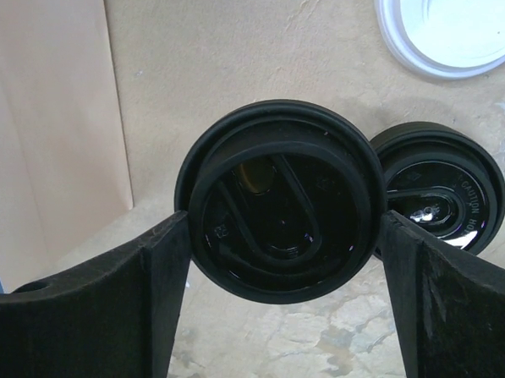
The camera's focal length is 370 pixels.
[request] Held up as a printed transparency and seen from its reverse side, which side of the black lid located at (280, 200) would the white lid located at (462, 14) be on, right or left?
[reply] left
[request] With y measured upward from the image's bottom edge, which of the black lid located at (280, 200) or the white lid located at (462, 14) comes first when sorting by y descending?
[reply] the white lid
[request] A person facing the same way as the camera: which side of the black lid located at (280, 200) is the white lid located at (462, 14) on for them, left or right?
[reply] right
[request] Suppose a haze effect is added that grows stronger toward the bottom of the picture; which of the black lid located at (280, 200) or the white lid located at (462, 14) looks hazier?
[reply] the black lid
